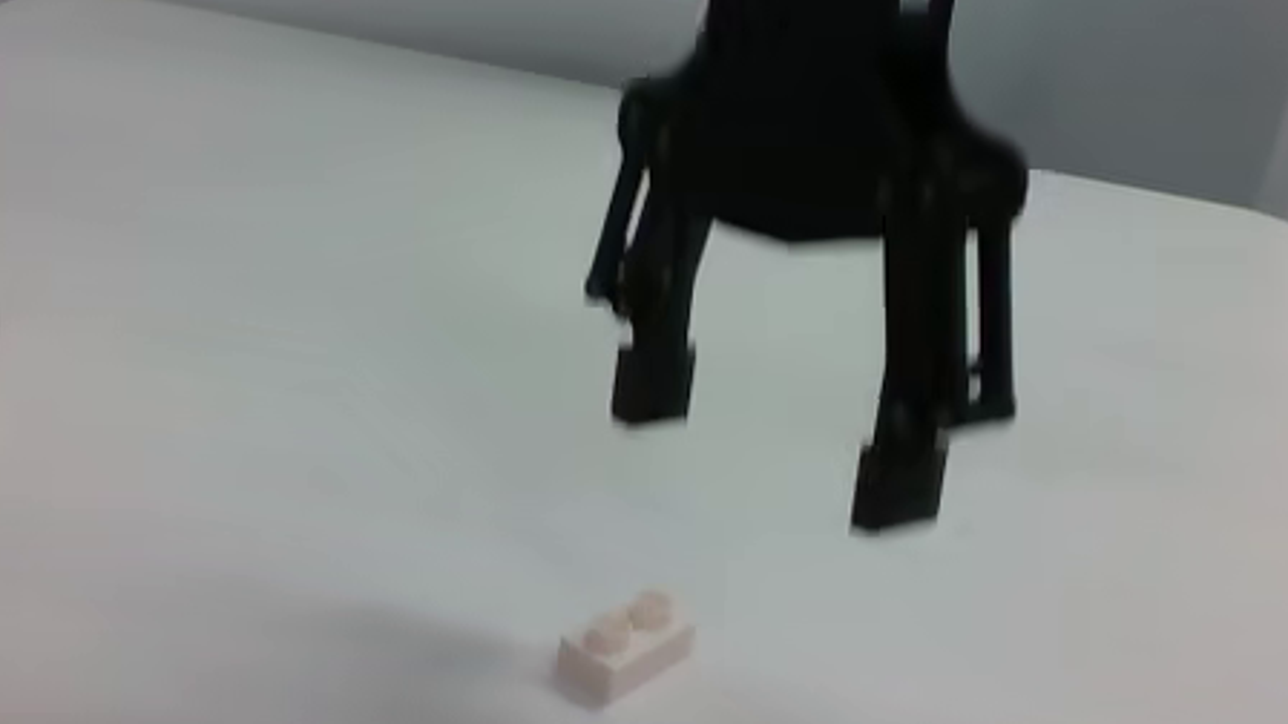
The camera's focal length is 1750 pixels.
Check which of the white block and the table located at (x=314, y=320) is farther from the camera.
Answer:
The table, it's more distant.
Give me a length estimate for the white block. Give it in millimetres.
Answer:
Roughly 31 mm at its longest.
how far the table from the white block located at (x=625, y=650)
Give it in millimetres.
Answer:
roughly 195 mm
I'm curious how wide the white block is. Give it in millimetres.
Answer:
Approximately 17 mm.
